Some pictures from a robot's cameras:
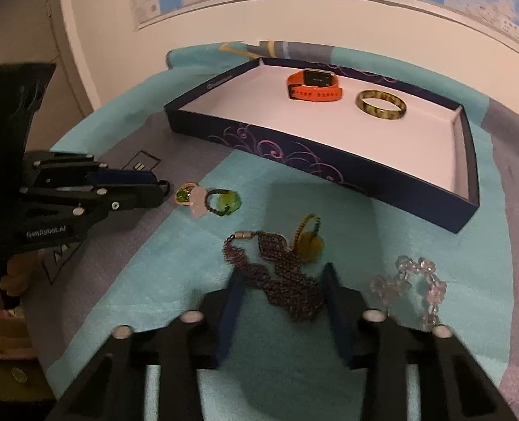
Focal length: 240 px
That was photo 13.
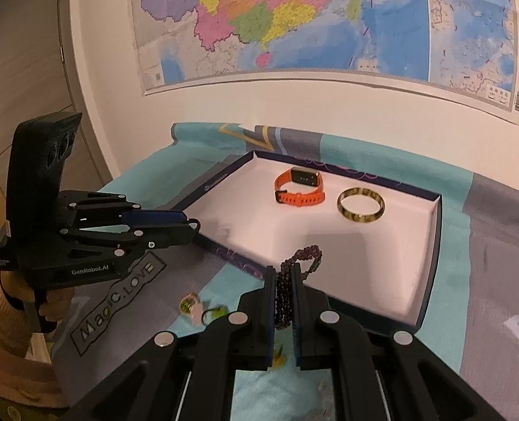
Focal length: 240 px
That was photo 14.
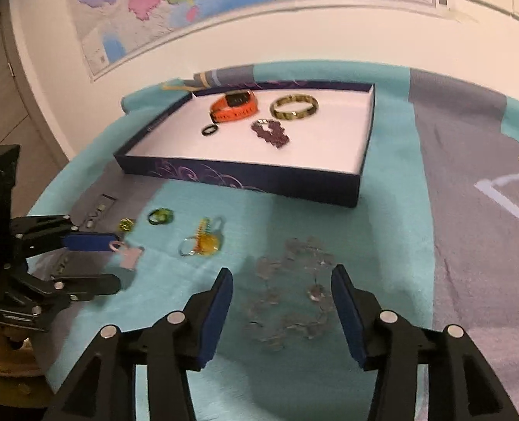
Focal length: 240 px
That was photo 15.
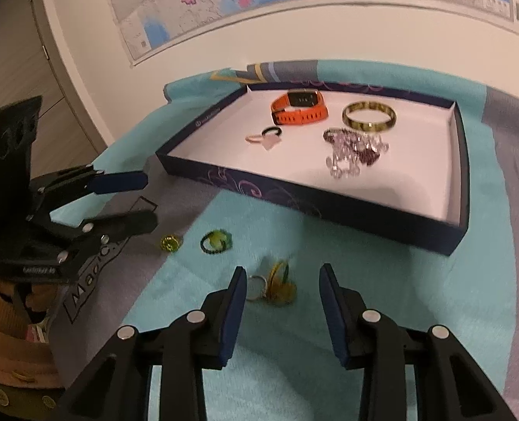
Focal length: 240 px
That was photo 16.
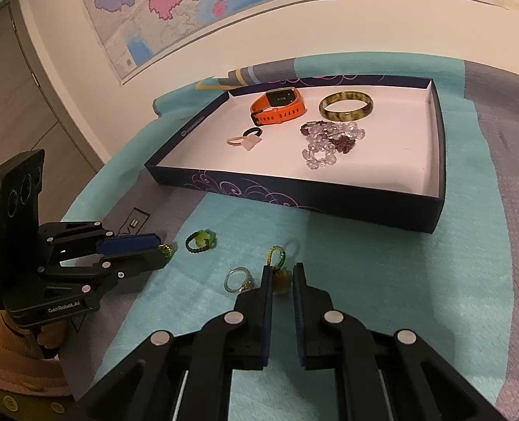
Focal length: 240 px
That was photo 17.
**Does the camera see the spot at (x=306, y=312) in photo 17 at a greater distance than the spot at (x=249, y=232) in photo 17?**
Nope.

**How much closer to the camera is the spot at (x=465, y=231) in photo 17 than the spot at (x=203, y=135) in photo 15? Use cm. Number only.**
18.5

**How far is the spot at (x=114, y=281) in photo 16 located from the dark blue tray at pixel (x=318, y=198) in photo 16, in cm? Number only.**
19.0

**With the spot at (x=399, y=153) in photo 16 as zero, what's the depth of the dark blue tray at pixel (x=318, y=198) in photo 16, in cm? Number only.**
-3.4

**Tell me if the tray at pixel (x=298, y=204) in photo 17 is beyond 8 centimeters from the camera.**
Yep.

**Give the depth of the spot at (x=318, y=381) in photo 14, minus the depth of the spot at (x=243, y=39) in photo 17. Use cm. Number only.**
-19.8

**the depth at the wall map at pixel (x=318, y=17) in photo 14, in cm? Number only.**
26.1

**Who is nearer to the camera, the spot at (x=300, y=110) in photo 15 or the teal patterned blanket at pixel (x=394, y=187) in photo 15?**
teal patterned blanket at pixel (x=394, y=187) in photo 15

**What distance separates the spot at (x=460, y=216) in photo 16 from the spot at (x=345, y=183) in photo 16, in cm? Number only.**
9.4

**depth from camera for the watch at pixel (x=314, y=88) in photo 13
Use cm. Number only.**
23.4

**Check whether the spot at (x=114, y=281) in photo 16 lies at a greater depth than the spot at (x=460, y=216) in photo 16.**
Yep.

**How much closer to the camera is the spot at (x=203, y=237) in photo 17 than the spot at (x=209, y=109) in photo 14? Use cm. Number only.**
34.0

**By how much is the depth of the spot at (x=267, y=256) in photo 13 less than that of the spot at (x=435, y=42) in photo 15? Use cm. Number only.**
6.7

